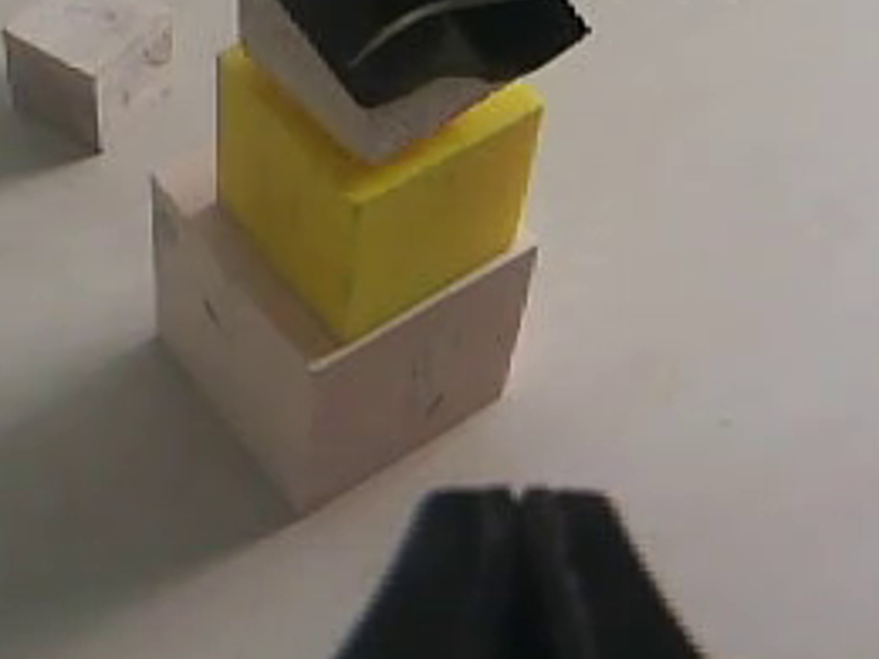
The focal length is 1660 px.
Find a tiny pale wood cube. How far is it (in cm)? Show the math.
Position in the image: (89, 52)
Opposite edges: (35, 5), (137, 100)
Size in the image = sqrt((137 - 35)^2 + (100 - 5)^2) = 139 px
Physical size ≈ 4.5 cm
Depth = focal length * physical size / size in the image = 1660 * 4.5 / 139 = 53.7 cm
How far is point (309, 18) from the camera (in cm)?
35.2
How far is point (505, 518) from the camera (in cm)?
11.0
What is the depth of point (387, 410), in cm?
47.8
